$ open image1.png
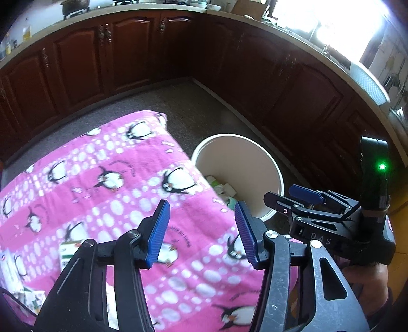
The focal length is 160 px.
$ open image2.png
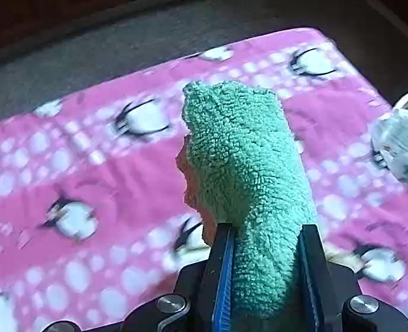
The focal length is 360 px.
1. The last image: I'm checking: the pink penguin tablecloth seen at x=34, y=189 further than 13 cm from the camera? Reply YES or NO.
YES.
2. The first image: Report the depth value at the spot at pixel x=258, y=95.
About 96.8 cm from the camera.
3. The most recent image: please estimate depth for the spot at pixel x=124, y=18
About 125.8 cm.
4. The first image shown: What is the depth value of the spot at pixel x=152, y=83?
Approximately 119.1 cm.
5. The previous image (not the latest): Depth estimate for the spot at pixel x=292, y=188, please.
I'd estimate 21.2 cm.
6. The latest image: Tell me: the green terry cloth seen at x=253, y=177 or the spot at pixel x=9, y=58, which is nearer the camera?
The green terry cloth seen at x=253, y=177, I think.
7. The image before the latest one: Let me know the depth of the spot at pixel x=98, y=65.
I'd estimate 72.5 cm.
